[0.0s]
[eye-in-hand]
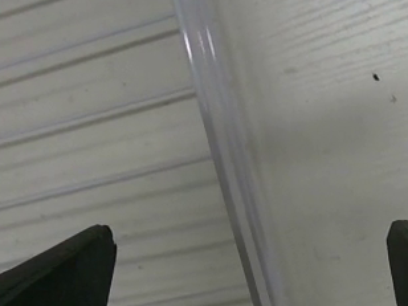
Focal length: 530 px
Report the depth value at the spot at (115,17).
247 millimeters
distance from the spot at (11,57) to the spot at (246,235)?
142 millimeters
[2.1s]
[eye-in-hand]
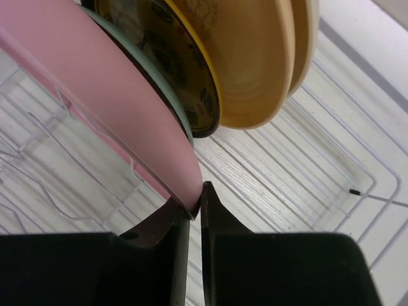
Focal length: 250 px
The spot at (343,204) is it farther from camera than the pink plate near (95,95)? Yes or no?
Yes
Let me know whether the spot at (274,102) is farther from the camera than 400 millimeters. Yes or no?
No
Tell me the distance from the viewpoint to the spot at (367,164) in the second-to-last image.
227 millimeters
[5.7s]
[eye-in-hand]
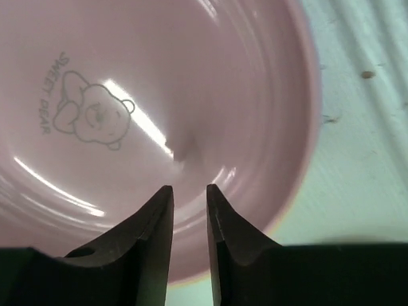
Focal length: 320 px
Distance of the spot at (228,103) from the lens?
142 millimeters
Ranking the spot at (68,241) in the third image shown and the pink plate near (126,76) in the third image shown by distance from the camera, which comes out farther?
The spot at (68,241) in the third image shown
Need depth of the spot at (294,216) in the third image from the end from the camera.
240 millimeters
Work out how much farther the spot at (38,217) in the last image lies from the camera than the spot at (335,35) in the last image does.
40 millimeters
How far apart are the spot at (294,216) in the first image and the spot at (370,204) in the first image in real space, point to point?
35 millimeters
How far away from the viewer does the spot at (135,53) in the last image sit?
136 millimeters
